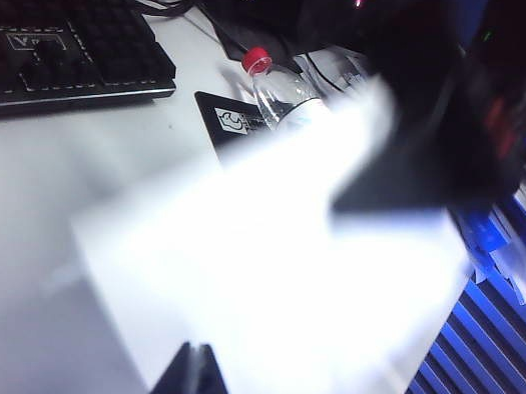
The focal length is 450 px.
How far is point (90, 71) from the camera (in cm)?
35.4
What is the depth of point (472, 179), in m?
0.194
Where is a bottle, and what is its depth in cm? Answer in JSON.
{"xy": [279, 87], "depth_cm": 53.9}
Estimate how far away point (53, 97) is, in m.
0.333
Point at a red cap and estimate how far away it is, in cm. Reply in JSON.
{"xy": [256, 59], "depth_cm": 50.6}
